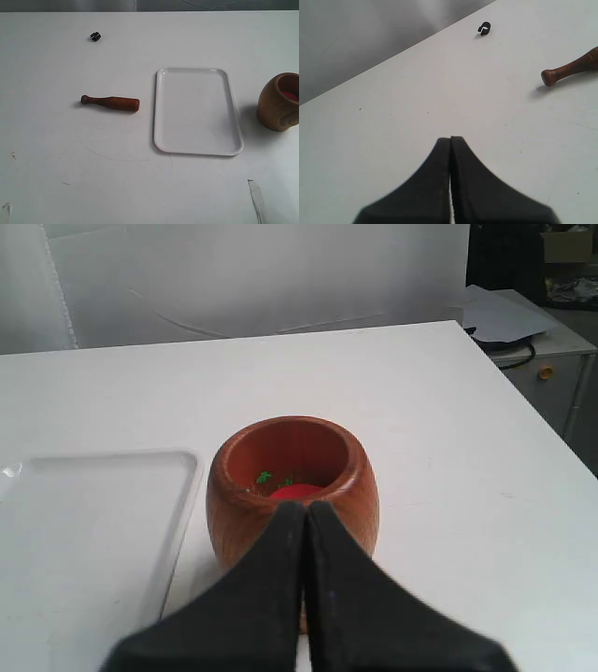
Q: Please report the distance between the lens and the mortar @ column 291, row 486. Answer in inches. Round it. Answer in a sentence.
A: The depth is 12 inches.
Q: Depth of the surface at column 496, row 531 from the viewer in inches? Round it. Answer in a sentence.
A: That's 14 inches.
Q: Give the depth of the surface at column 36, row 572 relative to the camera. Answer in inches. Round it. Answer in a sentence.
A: The camera is 14 inches from the surface at column 36, row 572.
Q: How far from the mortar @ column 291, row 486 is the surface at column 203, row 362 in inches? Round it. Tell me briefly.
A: Around 16 inches, point to point.
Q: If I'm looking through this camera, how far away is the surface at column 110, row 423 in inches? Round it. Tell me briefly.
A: Estimated at 20 inches.
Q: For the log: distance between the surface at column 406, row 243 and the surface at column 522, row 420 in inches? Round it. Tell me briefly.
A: Roughly 15 inches in a straight line.
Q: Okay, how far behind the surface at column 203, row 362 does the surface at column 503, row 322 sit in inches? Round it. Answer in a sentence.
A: That's about 16 inches.
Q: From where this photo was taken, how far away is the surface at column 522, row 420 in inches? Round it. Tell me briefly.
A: Estimated at 19 inches.
